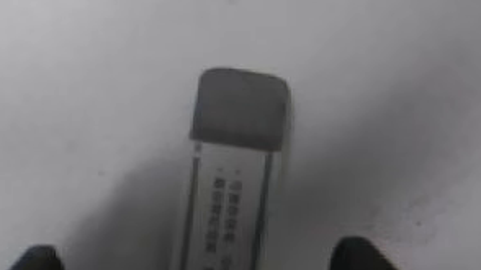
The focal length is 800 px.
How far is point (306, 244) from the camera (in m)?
0.140
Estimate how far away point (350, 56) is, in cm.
13.1
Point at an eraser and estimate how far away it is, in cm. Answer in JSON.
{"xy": [241, 115], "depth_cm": 13.3}
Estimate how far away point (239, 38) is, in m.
0.133
